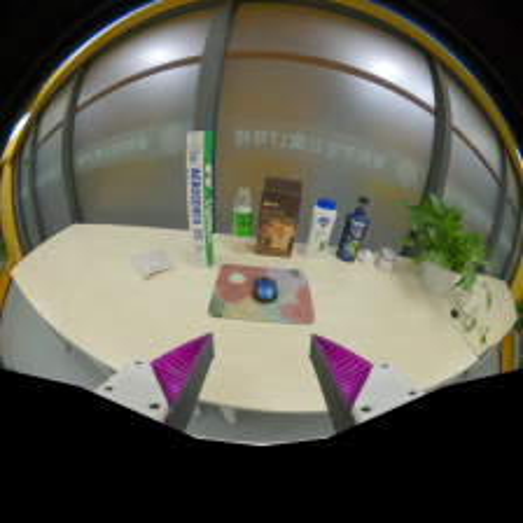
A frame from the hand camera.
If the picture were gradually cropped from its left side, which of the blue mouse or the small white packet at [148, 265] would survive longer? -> the blue mouse
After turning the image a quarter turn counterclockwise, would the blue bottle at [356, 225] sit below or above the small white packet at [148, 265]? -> above
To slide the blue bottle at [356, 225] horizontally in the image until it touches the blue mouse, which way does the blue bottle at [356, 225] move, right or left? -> left
